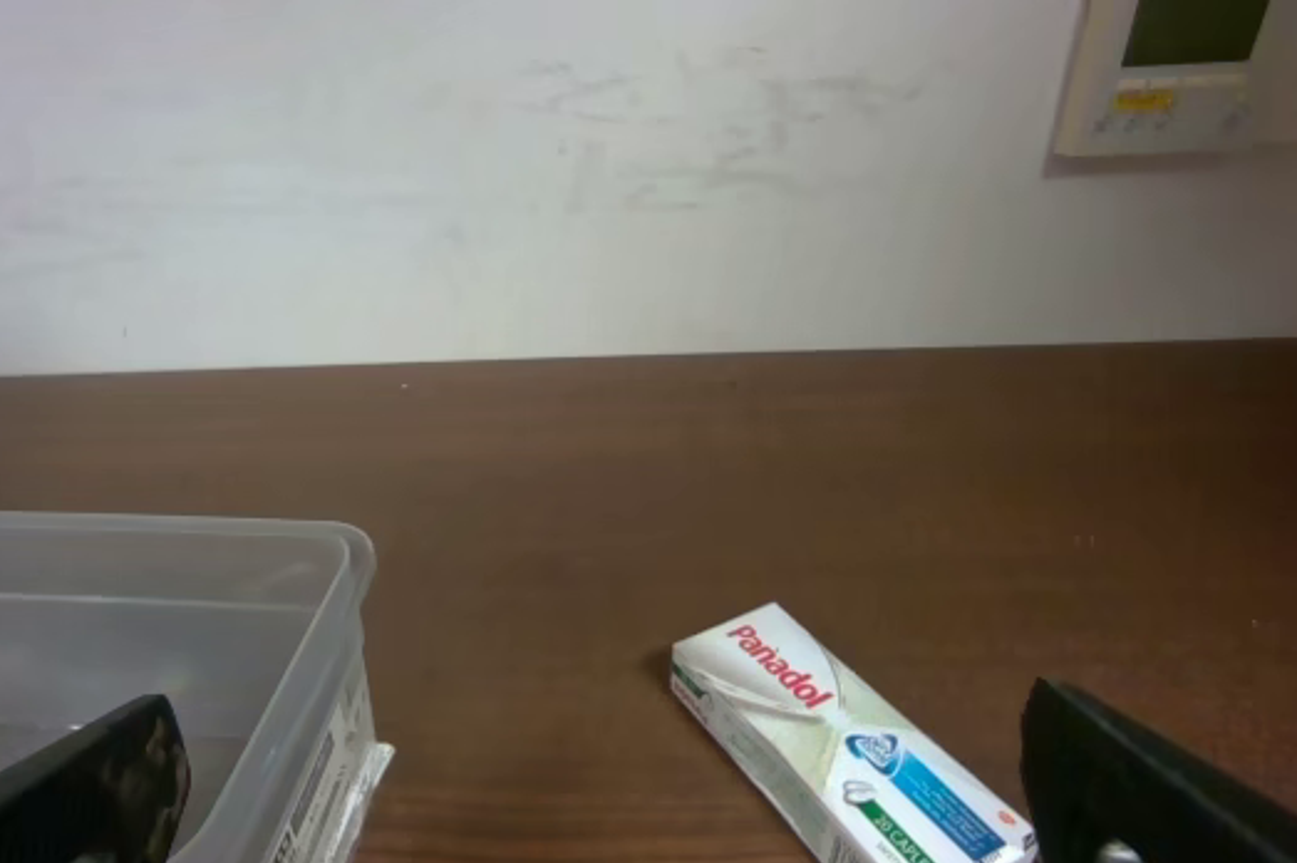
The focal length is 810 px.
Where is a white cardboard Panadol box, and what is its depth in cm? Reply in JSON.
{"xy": [901, 822], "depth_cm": 23.7}
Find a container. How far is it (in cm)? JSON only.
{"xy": [8, 618], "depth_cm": 28.8}
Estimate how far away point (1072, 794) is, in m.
0.076
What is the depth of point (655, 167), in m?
0.558
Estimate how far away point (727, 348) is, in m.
0.626
